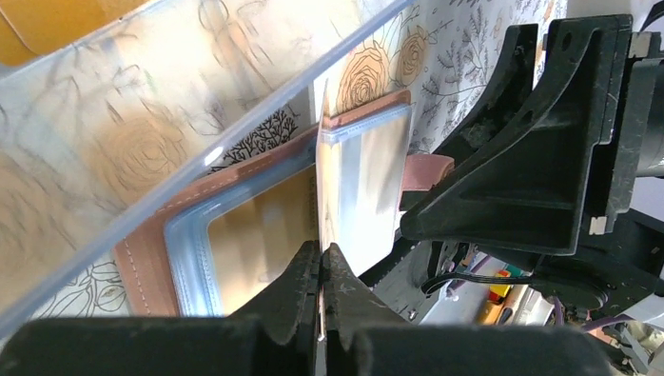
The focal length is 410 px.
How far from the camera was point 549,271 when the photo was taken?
346mm

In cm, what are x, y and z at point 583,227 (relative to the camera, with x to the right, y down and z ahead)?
(12.0, 1.9, 19.5)

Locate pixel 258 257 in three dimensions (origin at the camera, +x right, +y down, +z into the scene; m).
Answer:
(-0.029, 0.027, 0.159)

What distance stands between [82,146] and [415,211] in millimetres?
153

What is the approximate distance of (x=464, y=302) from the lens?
21.59 inches

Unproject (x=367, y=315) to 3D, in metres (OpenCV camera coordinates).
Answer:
(0.007, 0.025, 0.081)

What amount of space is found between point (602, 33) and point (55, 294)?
20.6cm

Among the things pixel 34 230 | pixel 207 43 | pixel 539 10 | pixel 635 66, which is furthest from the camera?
pixel 539 10

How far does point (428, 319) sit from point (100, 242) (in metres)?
0.38

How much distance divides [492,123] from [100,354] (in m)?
0.23

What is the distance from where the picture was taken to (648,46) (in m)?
0.16

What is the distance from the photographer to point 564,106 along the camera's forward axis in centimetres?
17.8

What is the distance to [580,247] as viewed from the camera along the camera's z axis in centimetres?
32.7

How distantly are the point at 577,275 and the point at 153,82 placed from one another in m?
0.35

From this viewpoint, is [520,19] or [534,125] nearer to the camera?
[534,125]

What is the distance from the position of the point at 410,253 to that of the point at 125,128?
24.2cm

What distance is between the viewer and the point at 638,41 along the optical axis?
15.9 centimetres

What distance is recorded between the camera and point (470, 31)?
256 mm

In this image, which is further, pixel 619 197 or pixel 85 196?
pixel 619 197

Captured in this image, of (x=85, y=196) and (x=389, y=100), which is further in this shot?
(x=389, y=100)

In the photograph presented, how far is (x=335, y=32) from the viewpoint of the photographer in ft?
0.51

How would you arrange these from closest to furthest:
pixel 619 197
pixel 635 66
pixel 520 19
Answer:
pixel 635 66, pixel 619 197, pixel 520 19

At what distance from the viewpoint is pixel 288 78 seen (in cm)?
14.6
